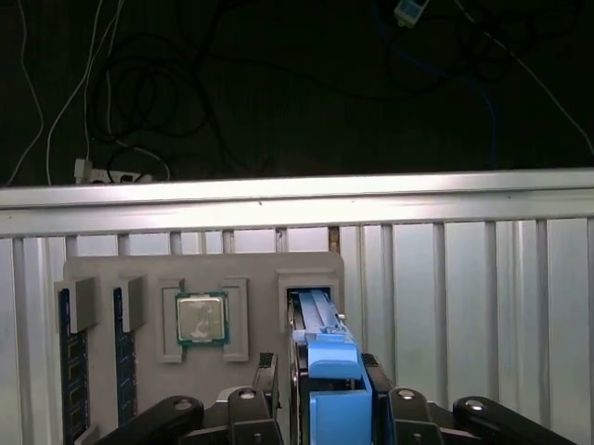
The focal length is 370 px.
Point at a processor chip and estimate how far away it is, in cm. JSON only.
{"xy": [201, 318], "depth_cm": 25.7}
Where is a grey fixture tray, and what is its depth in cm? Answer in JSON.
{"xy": [251, 264], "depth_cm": 27.0}
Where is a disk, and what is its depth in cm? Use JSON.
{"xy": [319, 320], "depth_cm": 17.8}
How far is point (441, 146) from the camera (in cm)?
110.7
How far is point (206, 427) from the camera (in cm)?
10.0
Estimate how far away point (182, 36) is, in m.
1.09
